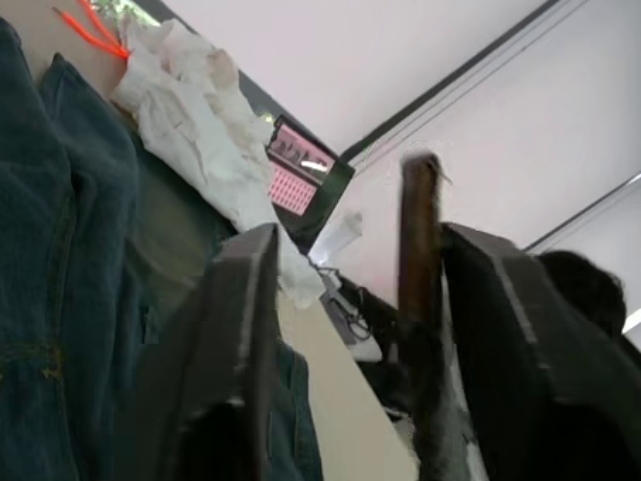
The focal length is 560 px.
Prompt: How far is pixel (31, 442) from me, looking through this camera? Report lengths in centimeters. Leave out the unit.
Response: 22.2

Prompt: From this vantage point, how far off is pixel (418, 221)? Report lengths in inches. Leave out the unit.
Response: 3.5

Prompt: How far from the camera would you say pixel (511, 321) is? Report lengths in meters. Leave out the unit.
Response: 0.071

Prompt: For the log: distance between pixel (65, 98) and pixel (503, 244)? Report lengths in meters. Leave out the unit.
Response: 0.399

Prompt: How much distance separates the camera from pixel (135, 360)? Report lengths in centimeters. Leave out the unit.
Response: 29.8

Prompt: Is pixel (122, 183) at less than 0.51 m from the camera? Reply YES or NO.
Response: YES

